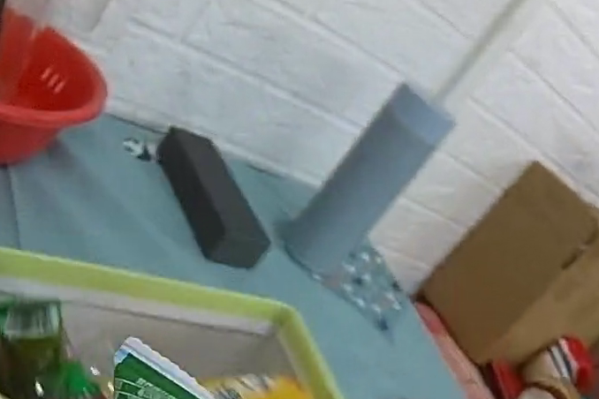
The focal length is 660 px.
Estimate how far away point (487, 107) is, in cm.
73.5
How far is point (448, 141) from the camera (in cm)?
75.9
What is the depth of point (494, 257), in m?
0.853
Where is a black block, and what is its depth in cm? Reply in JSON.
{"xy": [216, 197], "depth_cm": 52.5}
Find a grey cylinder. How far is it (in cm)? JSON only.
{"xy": [370, 175], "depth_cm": 54.7}
